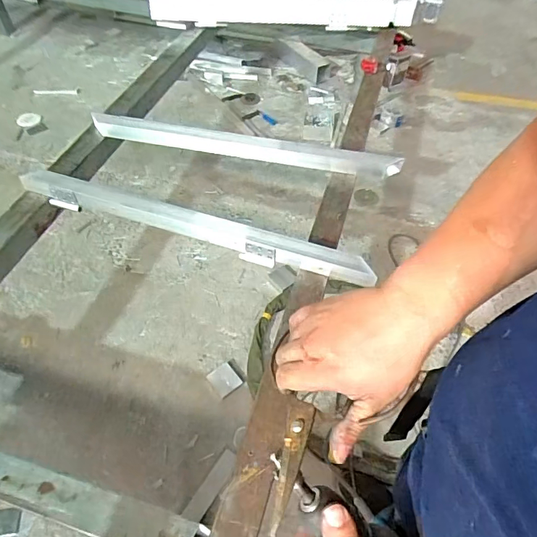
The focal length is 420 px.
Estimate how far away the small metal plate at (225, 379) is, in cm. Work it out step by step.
Edges: (212, 389), (240, 368)
Actual size ≈ 10.9 cm
Size in pixels = √((240 − 212)² + (389 − 368)²) = 35 px
Distance = focal length × actual size / size in pixels = 420 × 10.9 / 35 = 130.8 cm
